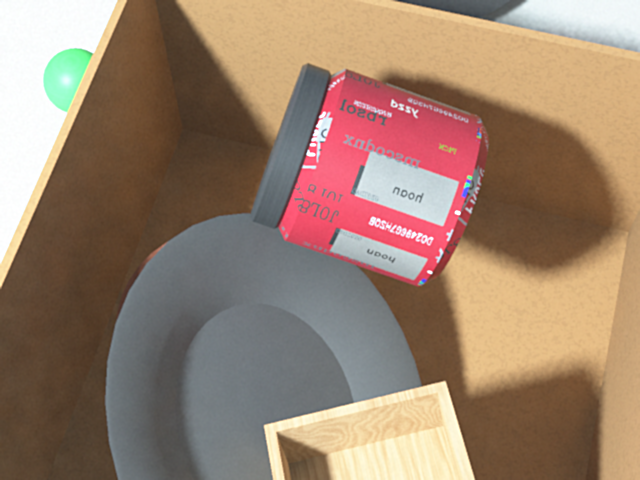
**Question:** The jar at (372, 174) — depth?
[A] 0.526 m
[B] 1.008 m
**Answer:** A

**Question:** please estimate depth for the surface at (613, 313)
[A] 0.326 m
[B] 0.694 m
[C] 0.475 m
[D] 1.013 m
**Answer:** B

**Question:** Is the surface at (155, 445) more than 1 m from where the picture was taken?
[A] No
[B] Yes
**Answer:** A

